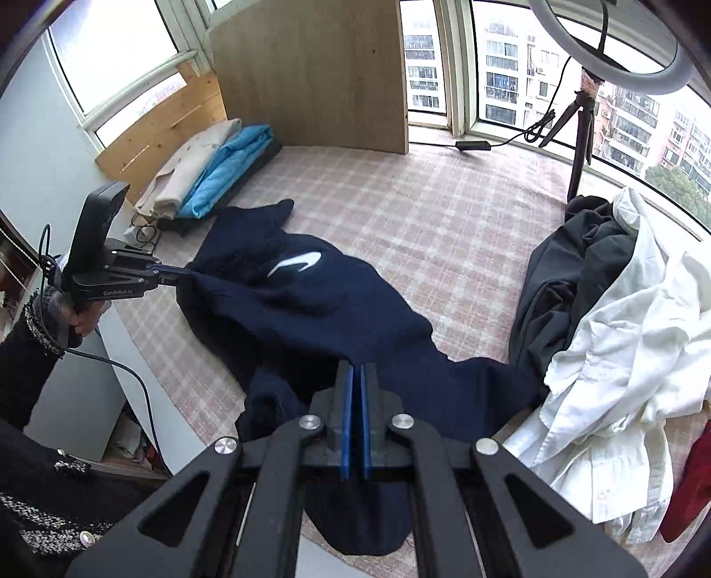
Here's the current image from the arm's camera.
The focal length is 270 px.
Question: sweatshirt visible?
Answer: Yes

